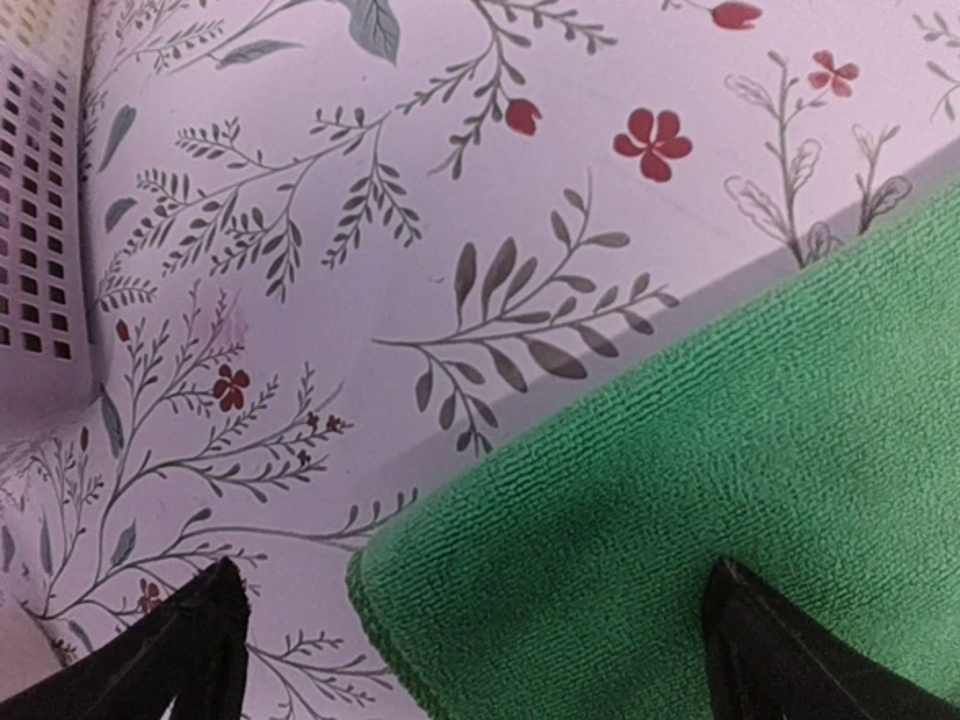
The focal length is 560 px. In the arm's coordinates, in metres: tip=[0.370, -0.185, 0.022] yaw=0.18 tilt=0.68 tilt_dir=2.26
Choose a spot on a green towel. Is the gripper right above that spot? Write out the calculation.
Green towel: at (815, 441)
Where the gripper would land: (485, 594)
Offset right in the image ≈ 0.060 m
Offset up in the image ≈ 0.029 m
Image right, in the arm's axes = (cos(yaw), sin(yaw)) = (cos(0.18), sin(0.18)) = (0.984, 0.179)
Image up, in the arm's axes = (-sin(yaw), cos(yaw)) = (-0.179, 0.984)
Move = offset right · image right + offset up · image up = 0.060 · (0.984, 0.179) + 0.029 · (-0.179, 0.984) = (0.054, 0.039) m
New position = tip + move = (0.370, -0.185) + (0.054, 0.039) = (0.424, -0.146) m
Distance to move = √(0.054² + 0.039²) = 0.067 m
Lined up (within 0.02 m)? 0.067 ≥ 0.02, so no
